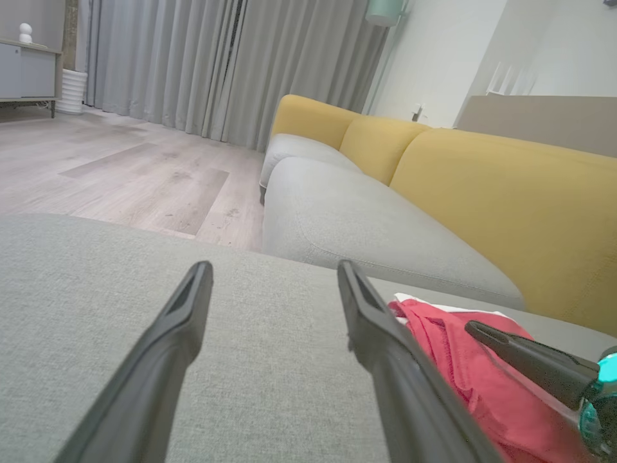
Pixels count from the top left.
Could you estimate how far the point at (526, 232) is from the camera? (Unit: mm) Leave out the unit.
842
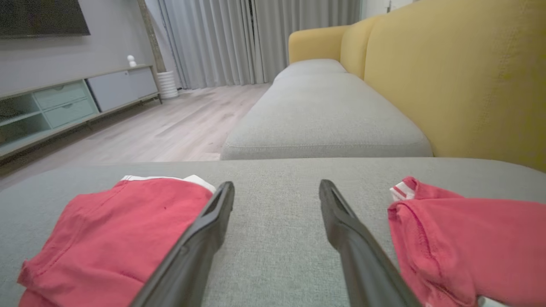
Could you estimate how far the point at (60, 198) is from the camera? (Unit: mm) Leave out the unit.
334
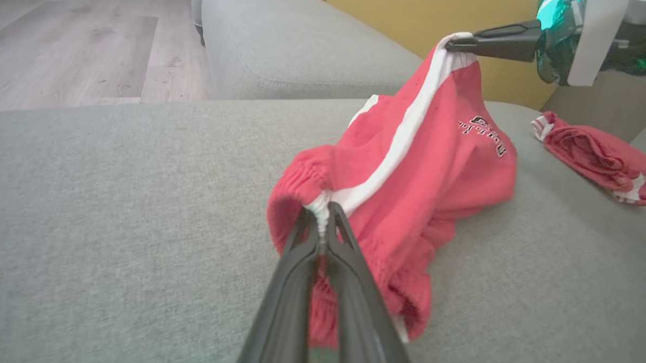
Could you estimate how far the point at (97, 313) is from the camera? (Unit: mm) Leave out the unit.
116
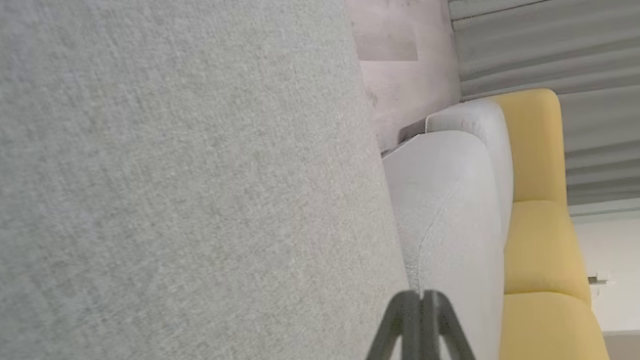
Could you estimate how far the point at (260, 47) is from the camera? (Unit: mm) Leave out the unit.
229
